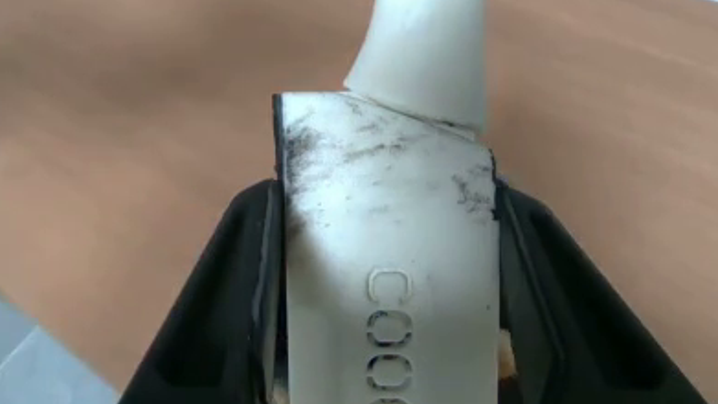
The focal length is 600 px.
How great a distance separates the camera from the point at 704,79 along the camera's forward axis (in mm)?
550

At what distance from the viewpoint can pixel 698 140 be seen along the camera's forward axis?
51.7cm

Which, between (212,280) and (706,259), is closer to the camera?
(212,280)

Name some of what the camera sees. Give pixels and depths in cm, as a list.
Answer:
- white spatula [393,322]: 12.2 cm

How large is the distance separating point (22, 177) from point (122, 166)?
0.103 meters

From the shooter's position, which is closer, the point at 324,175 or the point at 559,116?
the point at 324,175

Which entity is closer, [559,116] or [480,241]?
[480,241]

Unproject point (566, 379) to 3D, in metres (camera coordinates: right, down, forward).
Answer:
(0.029, 0.025, 0.085)

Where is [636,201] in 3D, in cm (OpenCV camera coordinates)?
(22.4, -0.1, 49.2)

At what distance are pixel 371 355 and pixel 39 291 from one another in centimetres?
47.6

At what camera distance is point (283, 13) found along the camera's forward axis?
0.665m

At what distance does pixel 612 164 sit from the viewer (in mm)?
513

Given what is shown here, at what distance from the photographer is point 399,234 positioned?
0.121m

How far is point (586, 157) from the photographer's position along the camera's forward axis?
1.706ft

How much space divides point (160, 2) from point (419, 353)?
680 mm

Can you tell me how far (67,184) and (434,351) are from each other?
0.536 metres

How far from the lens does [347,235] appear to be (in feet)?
0.395

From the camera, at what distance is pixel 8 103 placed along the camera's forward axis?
2.103 feet
